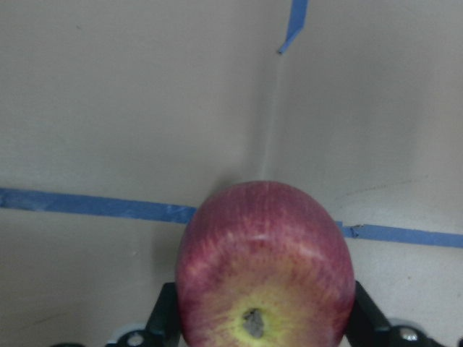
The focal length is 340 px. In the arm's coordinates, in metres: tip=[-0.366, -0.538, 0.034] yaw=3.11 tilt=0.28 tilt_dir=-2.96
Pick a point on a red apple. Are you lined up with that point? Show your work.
Red apple: pixel (264, 272)
Going straight down, the gripper lands at: (259, 295)
Gap right in the picture: about -0.006 m
Gap up in the picture: about 0.020 m
Picture right, in the arm's axes = (cos(yaw), sin(yaw)) = (cos(3.11), sin(3.11)) = (-1.000, 0.032)
Picture up, in the arm's axes = (-sin(yaw), cos(yaw)) = (-0.032, -1.000)
Move = gap right * picture right + gap up * picture up = -0.006 * (-1.000, 0.032) + 0.020 * (-0.032, -1.000) = (0.005, -0.020) m
Goal = tip + move = (-0.366, -0.538) + (0.005, -0.020) = (-0.361, -0.558) m
Distance to move = sqrt(0.005^2 + (-0.020)^2) = 0.021 m
Lined up (within 0.02 m)? 0.021 >= 0.02, so no
